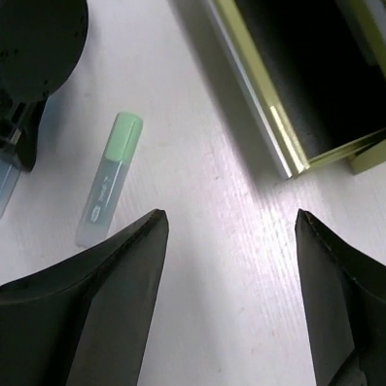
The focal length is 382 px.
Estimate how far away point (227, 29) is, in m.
0.287
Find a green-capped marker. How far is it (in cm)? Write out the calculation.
Position in the image: (108, 178)
Edges: (95, 176), (123, 185)
Span in the image = sqrt((123 - 95)^2 + (185 - 176)^2) = 29 px
Actual span: about 2.4 cm
Distance from the camera = focal length * actual span / span in the image = 382 * 2.4 / 29 = 31.6 cm
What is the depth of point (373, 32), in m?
0.272
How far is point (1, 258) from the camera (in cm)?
31.1
